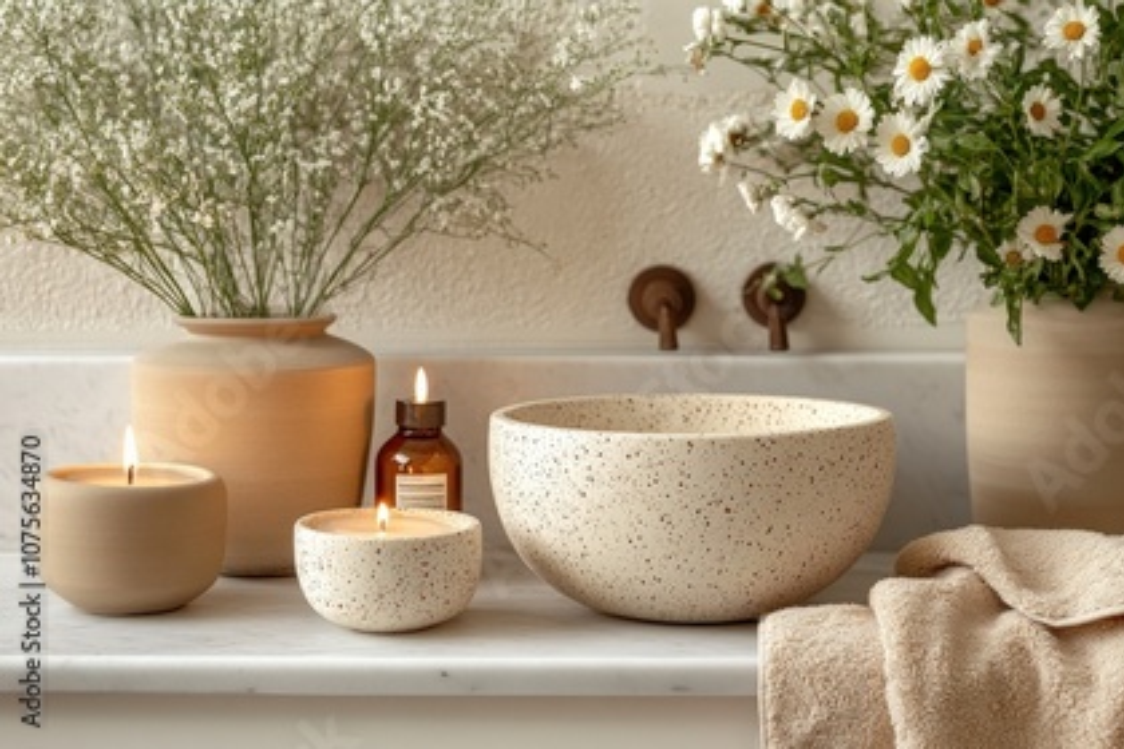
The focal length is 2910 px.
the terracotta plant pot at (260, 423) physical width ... 0.5 ft.
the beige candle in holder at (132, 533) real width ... 0.3 ft.
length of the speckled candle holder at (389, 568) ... 0.3 ft.
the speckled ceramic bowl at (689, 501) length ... 0.7 ft.
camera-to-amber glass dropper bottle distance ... 5.9 ft.
